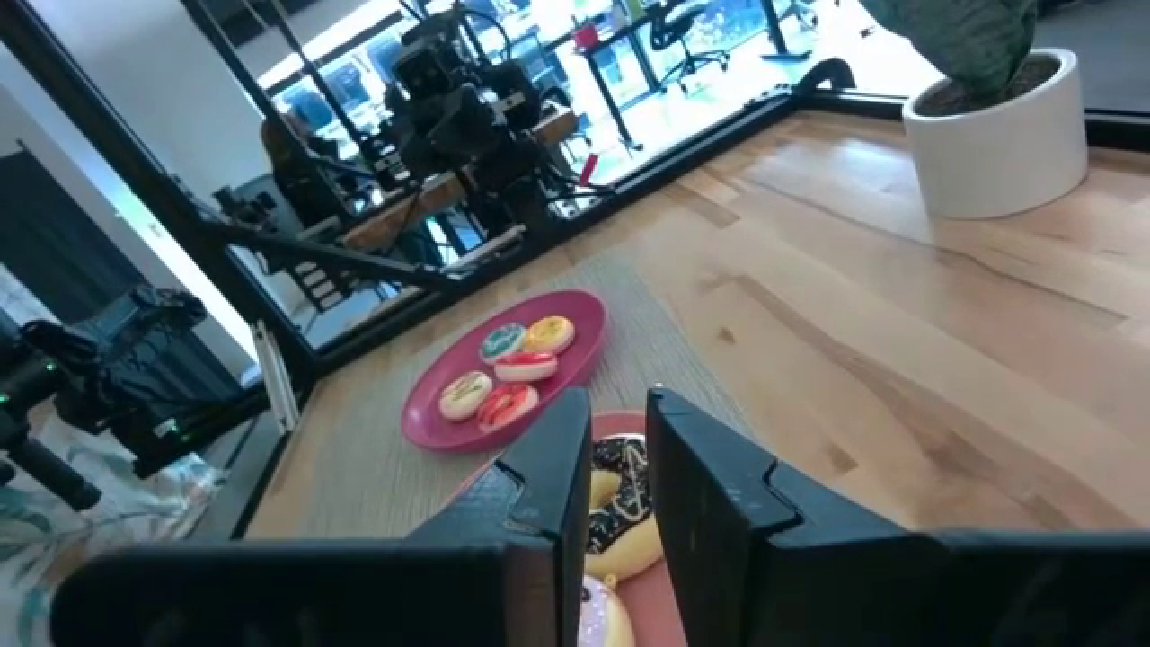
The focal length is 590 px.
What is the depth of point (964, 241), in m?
0.377
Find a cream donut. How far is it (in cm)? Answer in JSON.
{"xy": [525, 367], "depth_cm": 45.7}
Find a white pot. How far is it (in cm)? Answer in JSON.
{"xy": [999, 155], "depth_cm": 35.9}
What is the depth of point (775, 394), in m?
0.346
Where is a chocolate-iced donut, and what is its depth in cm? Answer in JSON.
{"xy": [624, 549], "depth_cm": 26.8}
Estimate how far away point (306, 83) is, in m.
3.152
